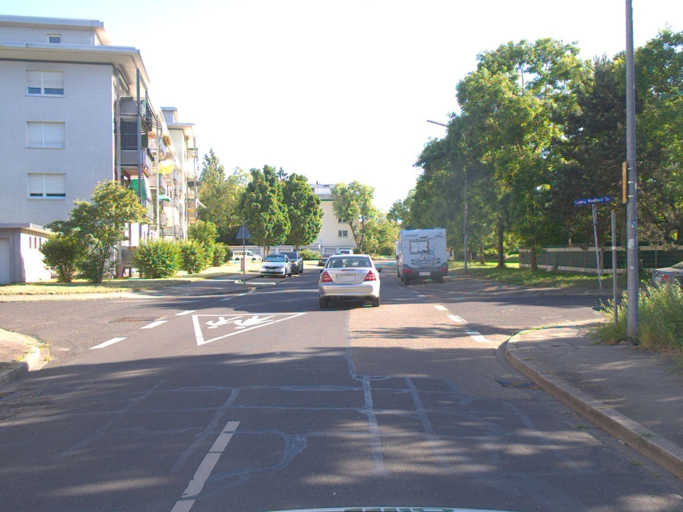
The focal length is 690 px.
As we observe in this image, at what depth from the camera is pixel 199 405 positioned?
7.27 meters

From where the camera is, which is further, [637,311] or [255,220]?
[255,220]

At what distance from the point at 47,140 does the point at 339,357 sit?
34.3 meters

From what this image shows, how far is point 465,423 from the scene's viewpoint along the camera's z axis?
6.61 m

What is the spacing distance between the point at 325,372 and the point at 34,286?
24827 mm

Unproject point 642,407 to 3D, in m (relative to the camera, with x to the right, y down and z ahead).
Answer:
(2.96, 1.42, 6.70)

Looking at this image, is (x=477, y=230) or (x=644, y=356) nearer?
(x=644, y=356)

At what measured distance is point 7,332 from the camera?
15582 mm

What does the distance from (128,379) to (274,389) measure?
2320 millimetres

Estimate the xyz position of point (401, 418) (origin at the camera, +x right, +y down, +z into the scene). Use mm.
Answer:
(582, 1500, 6661)

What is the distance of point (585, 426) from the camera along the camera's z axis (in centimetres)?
649

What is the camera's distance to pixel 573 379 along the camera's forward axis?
8.17 m

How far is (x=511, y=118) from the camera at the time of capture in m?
31.0

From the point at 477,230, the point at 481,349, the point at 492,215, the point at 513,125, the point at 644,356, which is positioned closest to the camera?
the point at 644,356

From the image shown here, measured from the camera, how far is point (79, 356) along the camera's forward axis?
461 inches

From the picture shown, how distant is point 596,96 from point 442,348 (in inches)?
781

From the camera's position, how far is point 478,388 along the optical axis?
27.2 ft

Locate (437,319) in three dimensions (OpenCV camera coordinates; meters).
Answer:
(2.17, 1.37, 15.48)

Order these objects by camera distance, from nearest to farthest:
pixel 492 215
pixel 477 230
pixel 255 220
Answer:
pixel 492 215, pixel 477 230, pixel 255 220

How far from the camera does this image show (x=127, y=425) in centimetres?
660

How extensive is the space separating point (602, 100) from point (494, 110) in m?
8.11

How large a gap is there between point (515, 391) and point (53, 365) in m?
7.18

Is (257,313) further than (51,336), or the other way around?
(257,313)
